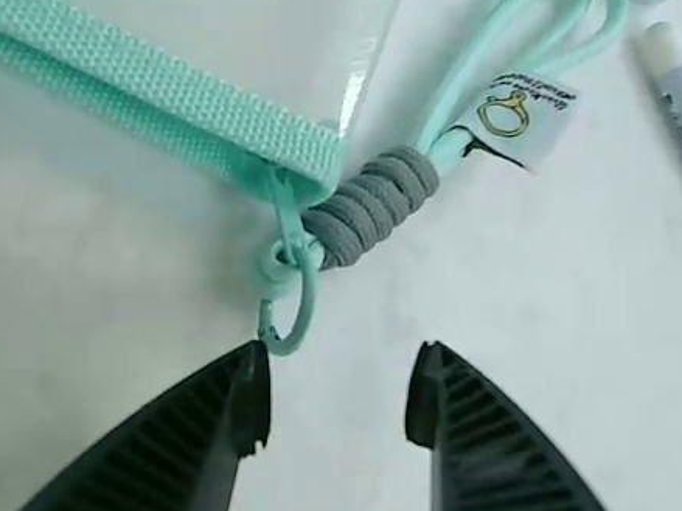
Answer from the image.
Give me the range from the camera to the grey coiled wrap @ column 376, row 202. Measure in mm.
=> Roughly 167 millimetres from the viewpoint.
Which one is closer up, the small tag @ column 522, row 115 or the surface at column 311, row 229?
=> Pretty sure it's the surface at column 311, row 229.
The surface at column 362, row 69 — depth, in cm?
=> Roughly 18.5 centimetres from the viewpoint.
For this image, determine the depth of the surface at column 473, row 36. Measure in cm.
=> The depth is 19.8 centimetres.
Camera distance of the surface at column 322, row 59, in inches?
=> I'd say 7.1 inches.
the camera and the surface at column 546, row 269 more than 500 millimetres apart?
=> nope
